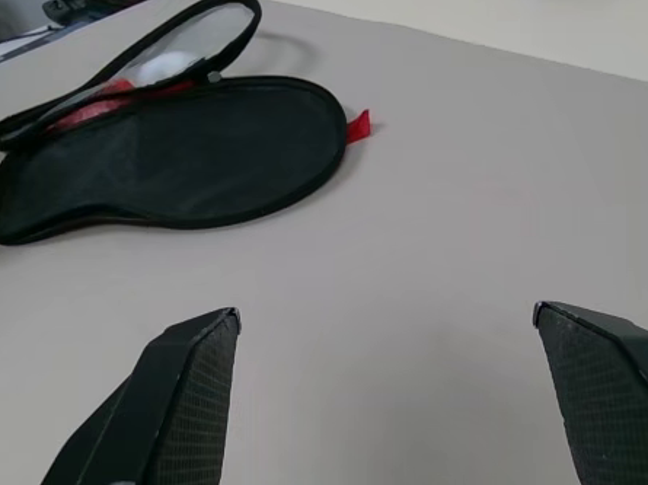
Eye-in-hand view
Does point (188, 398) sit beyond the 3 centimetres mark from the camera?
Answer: Yes
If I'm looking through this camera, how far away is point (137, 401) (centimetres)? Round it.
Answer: 7 centimetres
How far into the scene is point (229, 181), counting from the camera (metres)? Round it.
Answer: 0.40 metres
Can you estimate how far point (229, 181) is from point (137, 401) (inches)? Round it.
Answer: 13 inches
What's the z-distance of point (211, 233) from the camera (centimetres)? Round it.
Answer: 36 centimetres
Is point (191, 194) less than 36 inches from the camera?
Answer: Yes
